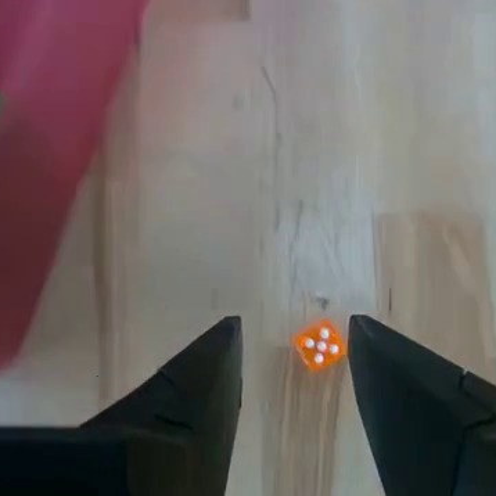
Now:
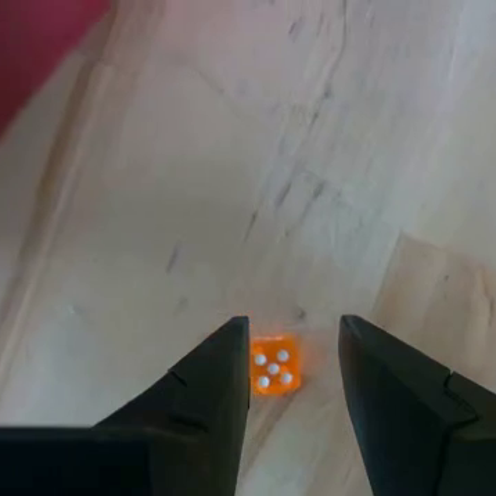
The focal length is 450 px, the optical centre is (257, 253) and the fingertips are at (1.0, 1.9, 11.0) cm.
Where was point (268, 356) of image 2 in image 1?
[314, 337]
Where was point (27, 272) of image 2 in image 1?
[109, 350]
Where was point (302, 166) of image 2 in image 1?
[281, 194]
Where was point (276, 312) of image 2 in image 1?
[304, 307]
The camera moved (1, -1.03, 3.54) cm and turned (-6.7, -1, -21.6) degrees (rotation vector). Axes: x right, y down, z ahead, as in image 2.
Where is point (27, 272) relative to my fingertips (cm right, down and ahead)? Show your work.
Same point in image 1: (109, 350)
Lens distortion: small
With the camera's turn undone = (109, 350) rotated by (6.7, 1, 21.6) degrees = (104, 238)
Shift in x = 104 - 27 = 77 px
Pixels from centre = 104 - 257 = -153 px
Depth = (focal length · move right - pixels from centre · move ahead) / shift = (450 · 1 - (-153) · 3.54) / 77 = (450 - (-541.62)) / 77 = 991.62 / 77 = 12.9 cm
Right of the camera = (x - centre x) · depth / focal length = (27 - 257) · 12.9 / 450 = -6.6 cm
Down from the camera = (y - centre y) · depth / focal length = (272 - 253) · 12.9 / 450 = 0.5 cm
Offset = (right, down, depth) - fingertips = (-6.6, 0.5, 12.9) - (1.0, 1.9, 11.0) = (-7.6, -1.4, 1.9) cm
Would closing now pinch that exact spot? no
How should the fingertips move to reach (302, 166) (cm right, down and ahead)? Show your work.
Same point in image 1: (281, 194)
Lens distortion: small
With the camera's turn undone = (281, 194) rotated by (6.7, 1, 21.6) degrees = (320, 155)
Shift in x = 320 - 302 = 18 px
Pixels from centre = 320 - 257 = 63 px
Depth = (focal length · move right - pixels from centre · move ahead) / shift = (450 · 1 - 63 · 3.54) / 18 = (450 - 223.02) / 18 = 226.98 / 18 = 12.6 cm
Right of the camera = (x - centre x) · depth / focal length = (302 - 257) · 12.6 / 450 = 1.3 cm
Down from the camera = (y - centre y) · depth / focal length = (166 - 253) · 12.6 / 450 = -2.4 cm
Offset = (right, down, depth) - fingertips = (1.3, -2.4, 12.6) - (1.0, 1.9, 11.0) = (0.3, -4.3, 1.6) cm
Would closing now pinch that exact spot? no
